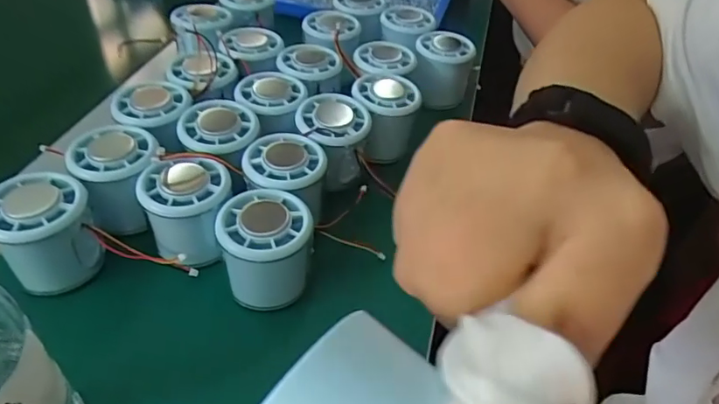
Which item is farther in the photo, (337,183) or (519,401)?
(337,183)

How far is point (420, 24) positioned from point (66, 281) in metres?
0.40

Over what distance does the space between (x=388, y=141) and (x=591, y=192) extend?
0.31 m

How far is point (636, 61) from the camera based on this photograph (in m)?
0.29

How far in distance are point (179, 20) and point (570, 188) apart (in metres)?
0.46

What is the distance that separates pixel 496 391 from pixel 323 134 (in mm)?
302

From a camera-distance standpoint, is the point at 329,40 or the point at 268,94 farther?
the point at 329,40

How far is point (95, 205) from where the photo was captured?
34.7cm

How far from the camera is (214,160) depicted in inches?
13.76

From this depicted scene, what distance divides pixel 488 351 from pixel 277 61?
402 millimetres

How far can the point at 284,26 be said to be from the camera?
0.66 metres

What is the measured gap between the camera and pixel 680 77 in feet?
0.91

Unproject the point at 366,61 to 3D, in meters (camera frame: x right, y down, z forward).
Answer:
(0.007, -0.127, 0.472)

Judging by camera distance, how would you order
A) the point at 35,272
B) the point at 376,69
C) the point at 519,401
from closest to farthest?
the point at 519,401
the point at 35,272
the point at 376,69

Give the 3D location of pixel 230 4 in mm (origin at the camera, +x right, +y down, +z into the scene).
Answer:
(-134, -205, 541)

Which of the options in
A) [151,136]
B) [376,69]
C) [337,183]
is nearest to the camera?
[151,136]

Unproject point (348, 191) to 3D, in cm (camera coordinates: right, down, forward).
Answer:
(-0.9, -0.8, 42.7)

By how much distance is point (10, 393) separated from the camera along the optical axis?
197 mm

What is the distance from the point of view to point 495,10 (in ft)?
2.29

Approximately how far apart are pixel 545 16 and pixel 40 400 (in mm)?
745

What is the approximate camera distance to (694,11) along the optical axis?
27.1 centimetres

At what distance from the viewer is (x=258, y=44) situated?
477 mm

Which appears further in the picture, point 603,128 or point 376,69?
point 376,69
